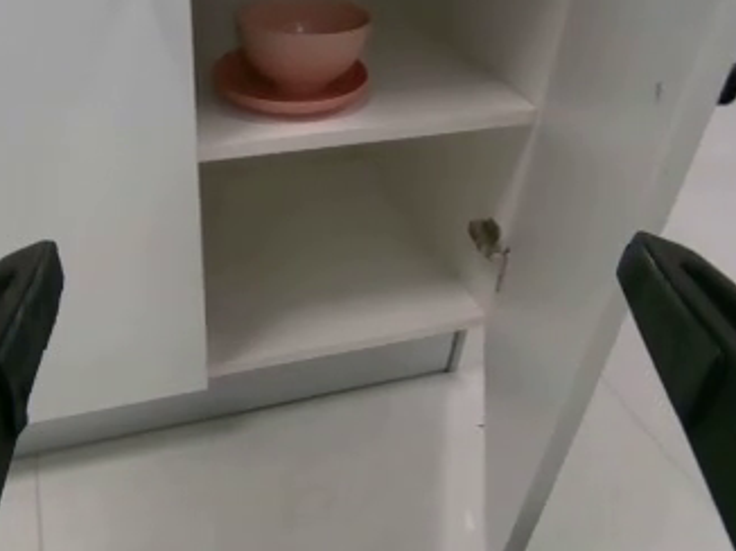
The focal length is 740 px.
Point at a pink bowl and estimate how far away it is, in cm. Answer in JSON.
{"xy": [312, 39], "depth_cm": 69.5}
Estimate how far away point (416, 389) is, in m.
0.98
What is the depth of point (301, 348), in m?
0.87
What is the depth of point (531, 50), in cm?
75.1
